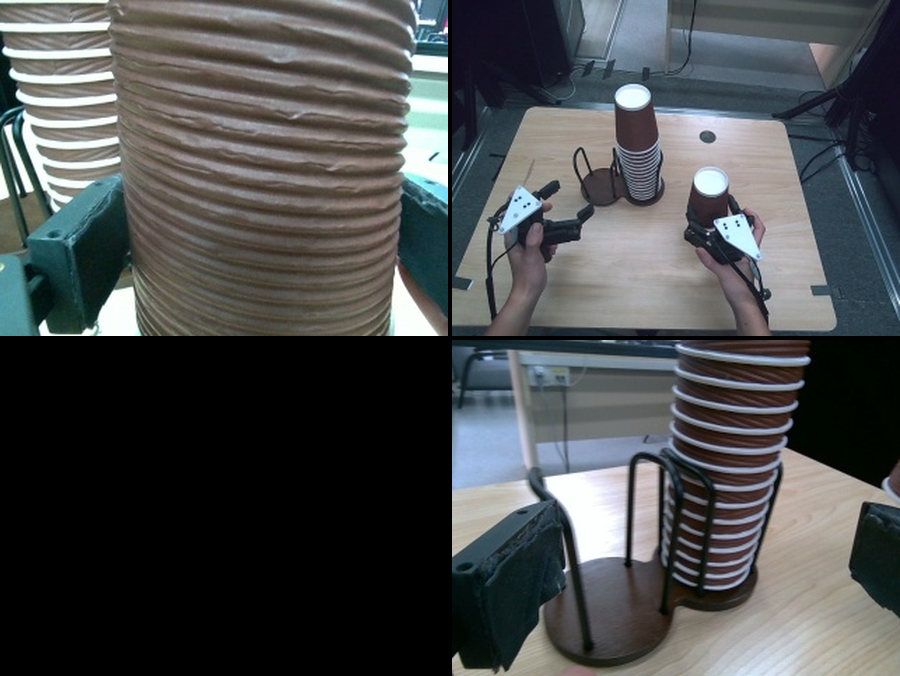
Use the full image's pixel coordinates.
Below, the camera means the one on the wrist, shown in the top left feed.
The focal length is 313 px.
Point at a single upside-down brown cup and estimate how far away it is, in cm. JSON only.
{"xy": [261, 178], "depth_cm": 5.5}
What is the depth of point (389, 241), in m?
0.067
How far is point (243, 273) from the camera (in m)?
0.060
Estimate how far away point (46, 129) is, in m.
0.196
